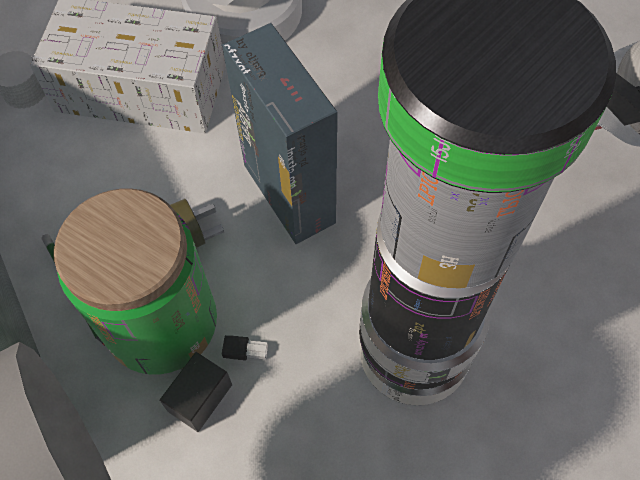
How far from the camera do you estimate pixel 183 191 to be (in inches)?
26.51

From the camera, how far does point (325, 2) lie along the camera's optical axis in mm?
770

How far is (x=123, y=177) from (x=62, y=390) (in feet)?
1.12

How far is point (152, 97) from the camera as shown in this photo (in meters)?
0.66

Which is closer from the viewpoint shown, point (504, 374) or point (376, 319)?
point (376, 319)

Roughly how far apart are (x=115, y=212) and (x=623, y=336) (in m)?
0.40

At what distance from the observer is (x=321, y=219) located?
63.5cm

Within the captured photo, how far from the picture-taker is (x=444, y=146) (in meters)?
0.27

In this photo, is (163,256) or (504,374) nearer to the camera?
(163,256)

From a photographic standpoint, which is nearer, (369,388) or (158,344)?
(158,344)

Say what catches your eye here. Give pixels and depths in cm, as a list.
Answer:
- plug (243, 348): 59.5 cm
- box (131, 64): 65.2 cm

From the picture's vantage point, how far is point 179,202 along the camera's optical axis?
24.84 inches

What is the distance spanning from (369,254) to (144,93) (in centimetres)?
23.5

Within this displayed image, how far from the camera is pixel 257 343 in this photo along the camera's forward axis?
0.60 meters

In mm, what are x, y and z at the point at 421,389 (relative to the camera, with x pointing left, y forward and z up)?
(-72, 551, -106)

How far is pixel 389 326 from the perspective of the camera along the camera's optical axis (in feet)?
1.53

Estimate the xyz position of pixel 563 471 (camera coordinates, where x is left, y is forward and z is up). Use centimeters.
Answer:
(-17.7, 56.3, -16.8)

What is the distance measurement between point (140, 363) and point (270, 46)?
0.25 meters
